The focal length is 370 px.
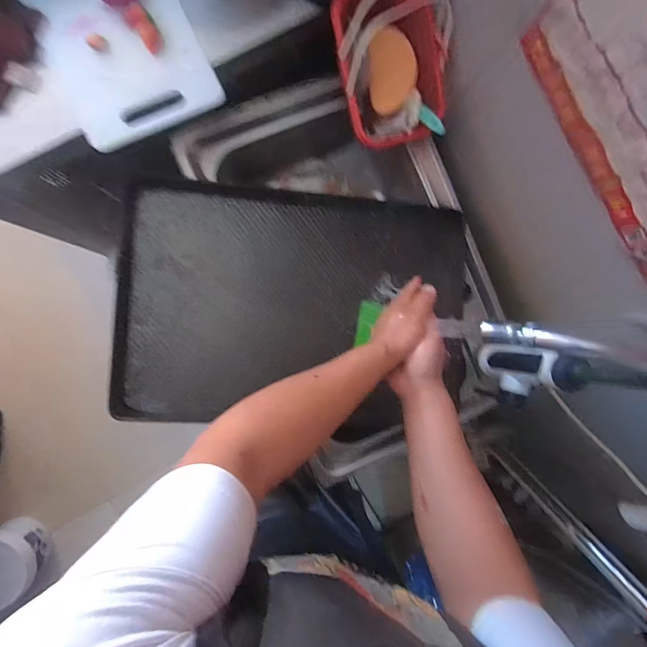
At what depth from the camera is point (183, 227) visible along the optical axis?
0.637 meters

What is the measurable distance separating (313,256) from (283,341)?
165 millimetres

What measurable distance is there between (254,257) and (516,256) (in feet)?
1.610

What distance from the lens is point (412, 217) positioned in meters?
0.694

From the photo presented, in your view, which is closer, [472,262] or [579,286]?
[579,286]

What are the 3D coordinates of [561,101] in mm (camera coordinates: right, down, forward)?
(306, -284, 479)

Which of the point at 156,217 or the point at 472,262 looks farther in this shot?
the point at 472,262

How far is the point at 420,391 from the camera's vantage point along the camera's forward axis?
477mm

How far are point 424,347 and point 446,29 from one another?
0.489m

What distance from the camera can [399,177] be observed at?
82.1 cm

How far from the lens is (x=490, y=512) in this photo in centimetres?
42.6

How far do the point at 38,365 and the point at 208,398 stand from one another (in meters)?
1.244

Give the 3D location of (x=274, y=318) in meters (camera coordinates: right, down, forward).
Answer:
(-0.089, -0.009, 0.672)

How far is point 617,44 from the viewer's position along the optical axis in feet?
1.261

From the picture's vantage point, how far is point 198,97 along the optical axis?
565mm

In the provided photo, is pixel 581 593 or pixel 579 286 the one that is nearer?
pixel 579 286

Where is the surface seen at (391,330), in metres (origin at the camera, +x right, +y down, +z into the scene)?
(0.091, 0.009, 0.496)

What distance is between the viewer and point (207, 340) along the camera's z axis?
0.650 meters

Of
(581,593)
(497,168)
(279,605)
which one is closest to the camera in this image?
(279,605)

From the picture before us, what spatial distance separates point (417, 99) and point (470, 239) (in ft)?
0.846

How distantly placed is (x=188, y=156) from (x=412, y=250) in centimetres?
43.6

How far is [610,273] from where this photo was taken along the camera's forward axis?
54.1 centimetres

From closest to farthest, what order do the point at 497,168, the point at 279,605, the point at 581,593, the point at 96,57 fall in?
the point at 279,605, the point at 96,57, the point at 497,168, the point at 581,593
